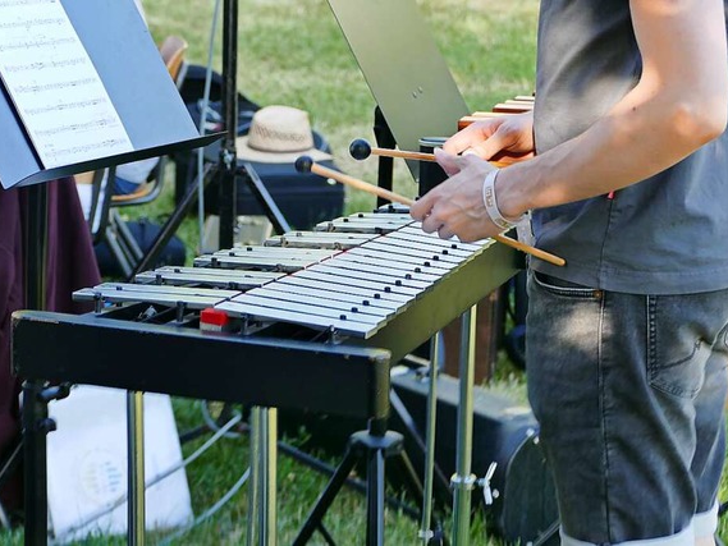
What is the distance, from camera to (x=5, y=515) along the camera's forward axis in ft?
20.2

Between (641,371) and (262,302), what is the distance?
57cm

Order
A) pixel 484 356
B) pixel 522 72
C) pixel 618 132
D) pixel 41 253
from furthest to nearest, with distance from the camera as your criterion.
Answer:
1. pixel 522 72
2. pixel 484 356
3. pixel 41 253
4. pixel 618 132

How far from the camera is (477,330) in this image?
26.9 ft

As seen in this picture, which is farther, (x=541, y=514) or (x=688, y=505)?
(x=541, y=514)

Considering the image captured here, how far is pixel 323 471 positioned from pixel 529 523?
891 millimetres

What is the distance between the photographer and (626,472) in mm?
3672

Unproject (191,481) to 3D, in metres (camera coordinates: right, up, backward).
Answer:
(-0.49, -0.59, -6.93)

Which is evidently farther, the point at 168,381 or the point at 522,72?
the point at 522,72

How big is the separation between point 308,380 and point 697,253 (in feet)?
2.04

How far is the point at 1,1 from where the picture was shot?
4.91m

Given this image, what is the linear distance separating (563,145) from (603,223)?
18 centimetres

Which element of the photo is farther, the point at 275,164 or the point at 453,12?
the point at 453,12

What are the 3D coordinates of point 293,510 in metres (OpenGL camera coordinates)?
(-0.19, -0.64, -6.61)

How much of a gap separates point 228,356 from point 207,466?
371 cm

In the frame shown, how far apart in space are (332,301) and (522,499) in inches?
102

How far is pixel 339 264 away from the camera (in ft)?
13.3

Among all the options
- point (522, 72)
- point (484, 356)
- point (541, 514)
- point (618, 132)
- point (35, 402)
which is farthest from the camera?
point (522, 72)

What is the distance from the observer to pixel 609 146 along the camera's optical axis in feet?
10.8

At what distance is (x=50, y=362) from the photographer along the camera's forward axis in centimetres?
359

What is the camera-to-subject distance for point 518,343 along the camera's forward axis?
8.57 meters

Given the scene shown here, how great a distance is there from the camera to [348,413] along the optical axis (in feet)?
10.8

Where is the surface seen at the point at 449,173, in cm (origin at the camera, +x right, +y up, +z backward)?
(14, 16, -389)
